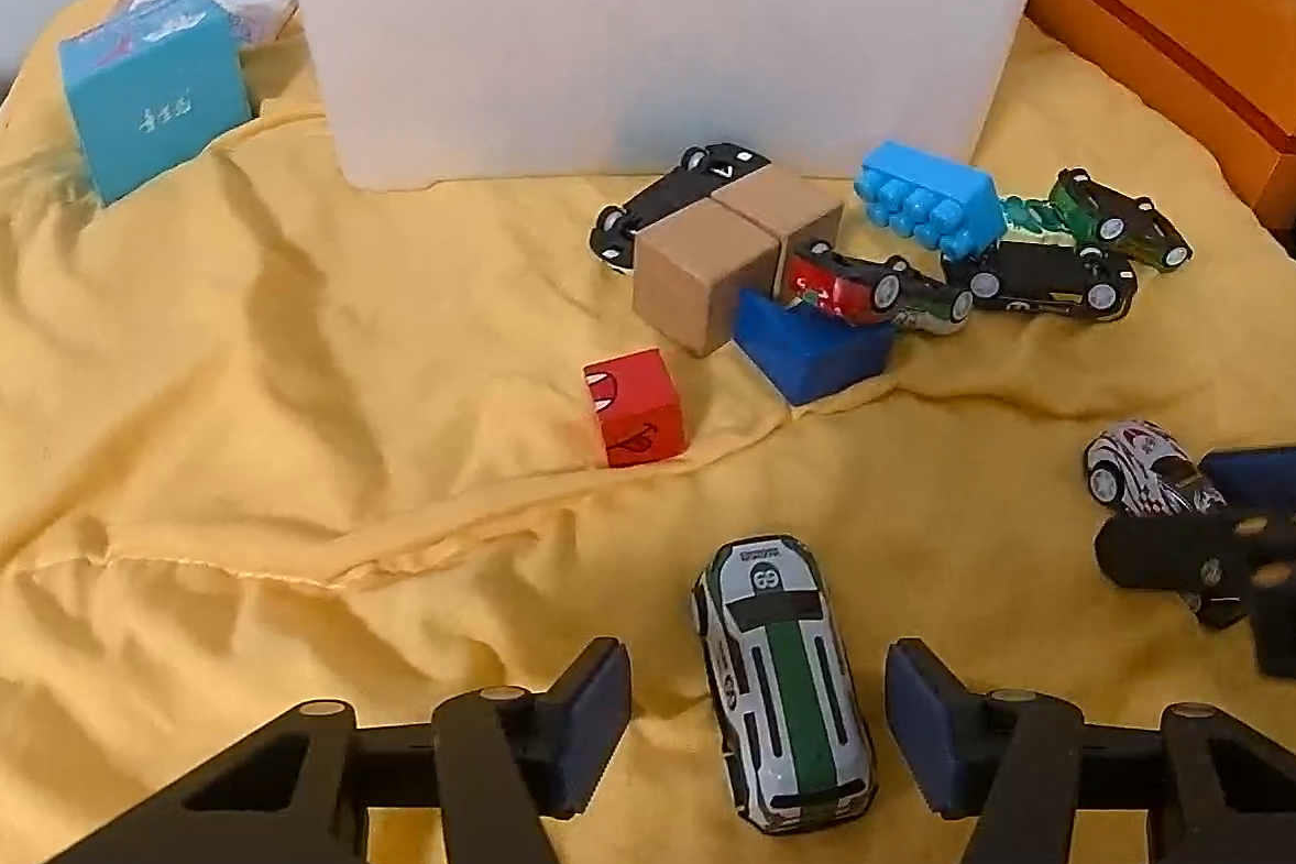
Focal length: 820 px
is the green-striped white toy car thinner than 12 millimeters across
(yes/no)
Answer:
no
